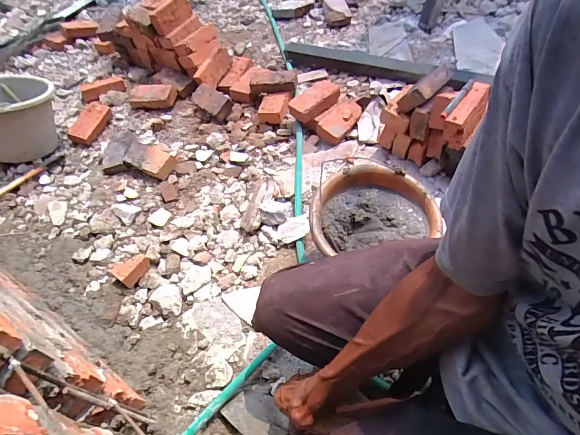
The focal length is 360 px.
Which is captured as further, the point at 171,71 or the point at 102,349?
the point at 171,71

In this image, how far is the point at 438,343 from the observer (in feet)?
1.28

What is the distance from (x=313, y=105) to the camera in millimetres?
1089

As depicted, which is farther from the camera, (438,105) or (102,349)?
(438,105)

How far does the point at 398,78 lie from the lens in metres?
1.27

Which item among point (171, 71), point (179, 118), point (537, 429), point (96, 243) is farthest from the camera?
point (171, 71)

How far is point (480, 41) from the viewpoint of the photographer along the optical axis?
1.40 m

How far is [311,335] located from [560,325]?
300mm

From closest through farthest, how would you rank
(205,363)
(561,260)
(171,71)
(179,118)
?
(561,260), (205,363), (179,118), (171,71)

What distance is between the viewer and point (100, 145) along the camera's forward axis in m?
1.27

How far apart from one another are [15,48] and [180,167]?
145.3 cm

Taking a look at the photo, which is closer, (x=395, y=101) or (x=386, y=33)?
(x=395, y=101)

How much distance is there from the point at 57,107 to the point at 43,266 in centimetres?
88.5

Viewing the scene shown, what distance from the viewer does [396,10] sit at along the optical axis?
5.377 ft

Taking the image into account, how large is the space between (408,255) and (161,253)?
2.167ft

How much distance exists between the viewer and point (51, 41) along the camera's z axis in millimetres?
1833

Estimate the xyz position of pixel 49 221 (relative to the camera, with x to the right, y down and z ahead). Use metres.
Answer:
(-0.688, 0.011, 1.021)

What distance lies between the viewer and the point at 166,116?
132.9cm

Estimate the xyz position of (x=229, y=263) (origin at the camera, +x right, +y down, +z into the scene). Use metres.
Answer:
(-0.149, 0.113, 0.878)

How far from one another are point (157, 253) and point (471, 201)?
2.544 feet

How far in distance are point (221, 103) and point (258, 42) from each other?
2.080 feet

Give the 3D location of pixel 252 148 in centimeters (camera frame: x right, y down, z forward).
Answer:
(-12.2, -22.6, 116.1)

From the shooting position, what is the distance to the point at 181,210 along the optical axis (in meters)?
1.01
